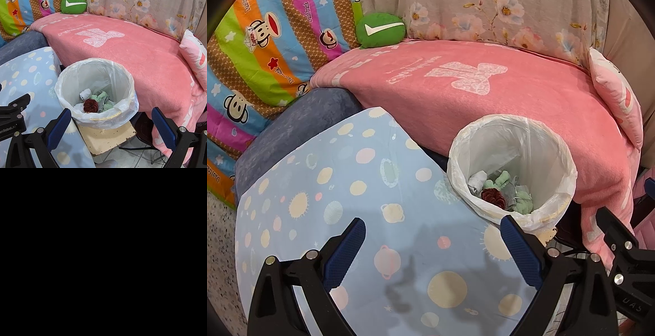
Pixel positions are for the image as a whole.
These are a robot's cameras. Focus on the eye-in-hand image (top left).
Operator: please estimate depth for the white plastic bag @ (125, 84)
A rough figure will do.
Robot: 35 cm.
Operator: How far off is the pink blanket @ (143, 54) from the white plastic bag @ (125, 84)? A rough figure will do.
Robot: 20 cm.
Operator: Estimate depth: the green round cushion @ (73, 4). A rough figure will do.
Robot: 90 cm.
